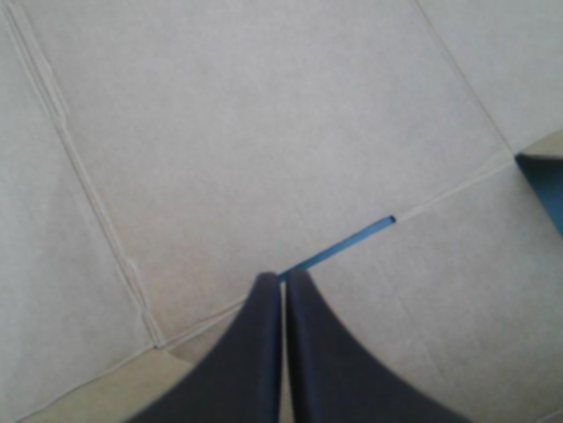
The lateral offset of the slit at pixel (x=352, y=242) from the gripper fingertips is 32 mm to the right.
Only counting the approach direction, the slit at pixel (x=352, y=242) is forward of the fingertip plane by 72 mm.
